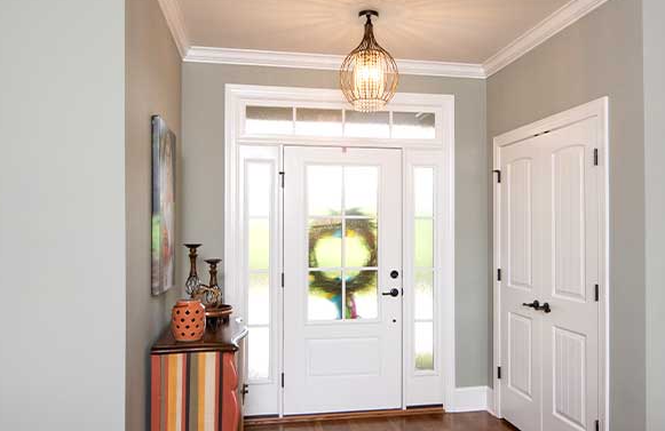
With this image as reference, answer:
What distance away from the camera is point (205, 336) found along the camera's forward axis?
107 inches

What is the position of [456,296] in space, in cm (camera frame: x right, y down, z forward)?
(98, 65, 420)

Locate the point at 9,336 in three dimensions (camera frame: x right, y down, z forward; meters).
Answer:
(-1.24, 0.47, 2.09)

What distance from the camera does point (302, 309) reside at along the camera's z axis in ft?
13.2

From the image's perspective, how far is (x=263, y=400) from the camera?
3951mm

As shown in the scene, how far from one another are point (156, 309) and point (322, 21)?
2001 millimetres

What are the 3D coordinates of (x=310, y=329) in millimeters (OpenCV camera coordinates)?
(-162, 869, 4030)

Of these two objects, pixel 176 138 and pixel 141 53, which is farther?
pixel 176 138

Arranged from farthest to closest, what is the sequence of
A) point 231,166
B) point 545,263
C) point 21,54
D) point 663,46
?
point 231,166, point 545,263, point 663,46, point 21,54

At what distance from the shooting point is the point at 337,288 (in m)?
4.08

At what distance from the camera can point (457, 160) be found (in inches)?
168

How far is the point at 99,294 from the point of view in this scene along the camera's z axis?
212cm

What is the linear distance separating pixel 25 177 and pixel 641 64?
2776 millimetres

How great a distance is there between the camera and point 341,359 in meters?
4.06

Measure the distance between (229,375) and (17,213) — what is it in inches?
44.0

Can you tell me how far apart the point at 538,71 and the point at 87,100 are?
8.95ft

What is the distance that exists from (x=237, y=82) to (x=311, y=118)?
0.60 metres

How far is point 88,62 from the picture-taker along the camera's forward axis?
7.10 feet

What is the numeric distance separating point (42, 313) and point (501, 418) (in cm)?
322

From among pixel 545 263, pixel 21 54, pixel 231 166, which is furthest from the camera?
pixel 231 166

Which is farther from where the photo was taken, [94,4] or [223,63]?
[223,63]

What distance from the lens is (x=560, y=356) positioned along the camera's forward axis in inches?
125
